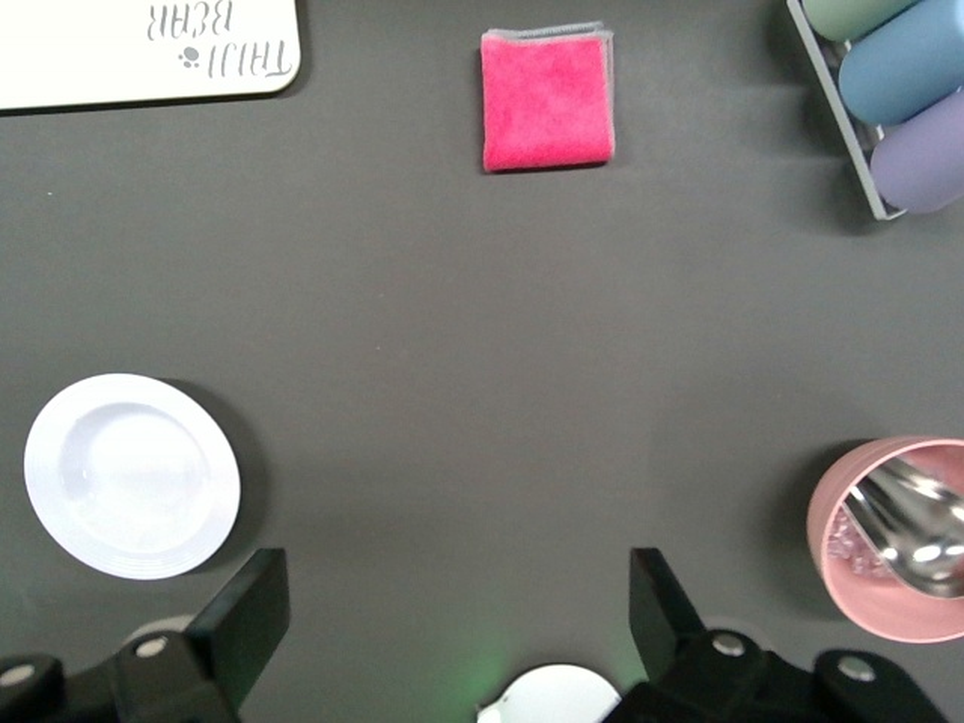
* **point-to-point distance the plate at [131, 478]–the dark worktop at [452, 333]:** 376 millimeters
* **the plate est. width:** 227 millimeters
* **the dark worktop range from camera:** 586 millimeters
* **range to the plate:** 615 millimeters
